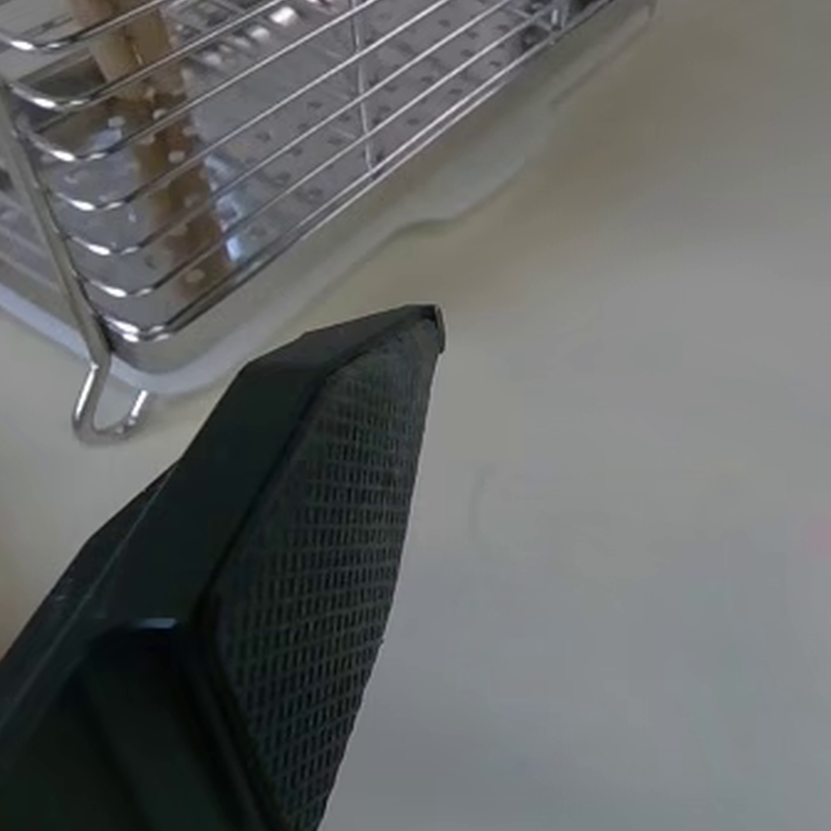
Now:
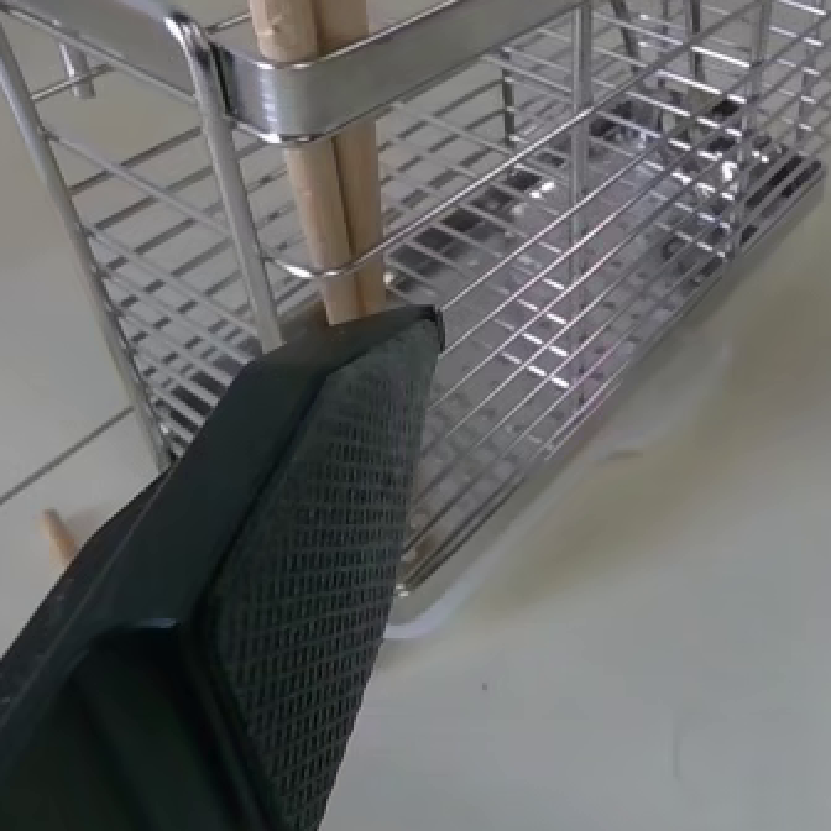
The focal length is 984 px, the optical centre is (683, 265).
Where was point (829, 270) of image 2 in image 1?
[668, 60]
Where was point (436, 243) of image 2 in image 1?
[233, 6]
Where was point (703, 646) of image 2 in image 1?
[496, 405]
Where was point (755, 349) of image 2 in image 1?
[581, 130]
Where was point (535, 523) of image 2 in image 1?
[326, 287]
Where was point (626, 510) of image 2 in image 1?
[427, 277]
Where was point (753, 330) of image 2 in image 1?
[581, 111]
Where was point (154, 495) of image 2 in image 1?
on the gripper
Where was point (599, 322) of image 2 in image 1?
[411, 92]
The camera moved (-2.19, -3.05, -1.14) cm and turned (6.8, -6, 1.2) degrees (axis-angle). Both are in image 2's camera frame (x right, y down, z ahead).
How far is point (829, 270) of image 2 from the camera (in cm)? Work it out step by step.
In image 1: (668, 60)
Lens distortion: small
Without the rotation = (668, 60) rotated by (-6.8, 6, -1.2) degrees = (768, 178)
Shift in y = 178 - 270 = -92 px
Pixels from centre = 178 - 265 = -87 px
Depth = (focal length * move down - pixels from centre * move ahead) / shift = (984 * (-3.05) - (-87) * (-1.14)) / (-92) = (-3001.2 - 99.18) / (-92) = -3100.38 / (-92) = 33.7 cm
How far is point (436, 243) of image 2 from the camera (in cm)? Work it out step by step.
In image 1: (233, 6)
Lens distortion: small
Without the rotation = (233, 6) rotated by (-6.8, 6, -1.2) degrees = (357, 143)
Shift in y = 143 - 243 = -100 px
Pixels from centre = 143 - 265 = -122 px
Depth = (focal length * move down - pixels from centre * move ahead) / shift = (984 * (-3.05) - (-122) * (-1.14)) / (-100) = (-3001.2 - 139.08) / (-100) = -3140.28 / (-100) = 31.4 cm
